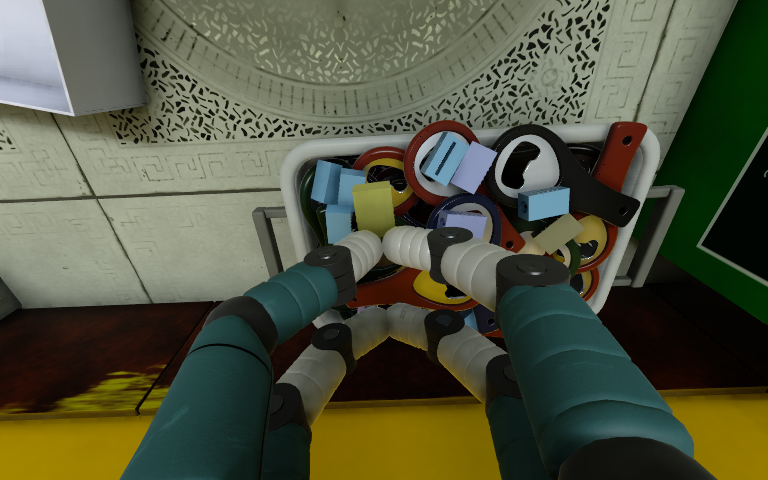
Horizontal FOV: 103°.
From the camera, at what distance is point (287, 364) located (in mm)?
275

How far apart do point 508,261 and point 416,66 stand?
8.52 inches

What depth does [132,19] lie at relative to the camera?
22.8 centimetres

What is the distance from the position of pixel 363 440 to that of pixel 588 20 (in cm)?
35.7

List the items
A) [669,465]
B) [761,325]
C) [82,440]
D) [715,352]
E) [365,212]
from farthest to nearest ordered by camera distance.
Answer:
[761,325] → [715,352] → [82,440] → [365,212] → [669,465]

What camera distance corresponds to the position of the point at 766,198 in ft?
0.68

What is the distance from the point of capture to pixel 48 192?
293mm

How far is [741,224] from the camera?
0.729ft

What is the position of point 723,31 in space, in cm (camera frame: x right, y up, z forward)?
(26.2, 16.1, 23.6)

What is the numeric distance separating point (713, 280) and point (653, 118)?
14.2 centimetres

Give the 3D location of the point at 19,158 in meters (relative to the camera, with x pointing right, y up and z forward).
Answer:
(-0.330, 0.074, 0.277)

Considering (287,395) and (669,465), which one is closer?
(669,465)

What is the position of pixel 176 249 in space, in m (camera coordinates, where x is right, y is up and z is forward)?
(-0.221, -0.010, 0.325)

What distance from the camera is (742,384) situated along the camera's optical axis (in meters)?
0.24

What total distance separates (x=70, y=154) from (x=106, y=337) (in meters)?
0.18

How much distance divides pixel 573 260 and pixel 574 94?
0.480 ft

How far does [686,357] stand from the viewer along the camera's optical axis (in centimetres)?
26.4

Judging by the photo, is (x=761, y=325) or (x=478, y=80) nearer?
(x=478, y=80)

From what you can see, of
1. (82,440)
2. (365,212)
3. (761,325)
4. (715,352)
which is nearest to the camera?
(365,212)

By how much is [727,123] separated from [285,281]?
338mm

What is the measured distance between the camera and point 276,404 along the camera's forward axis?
93mm

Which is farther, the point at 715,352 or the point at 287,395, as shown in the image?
the point at 715,352

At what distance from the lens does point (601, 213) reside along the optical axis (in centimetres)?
19.8
